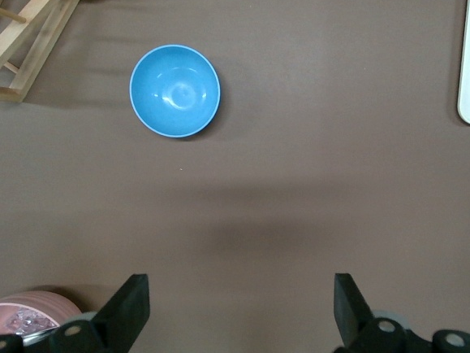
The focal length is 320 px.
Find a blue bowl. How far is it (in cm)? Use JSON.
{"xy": [174, 80], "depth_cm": 49.8}
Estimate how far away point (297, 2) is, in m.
0.495
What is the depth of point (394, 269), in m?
0.556
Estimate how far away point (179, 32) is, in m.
0.502
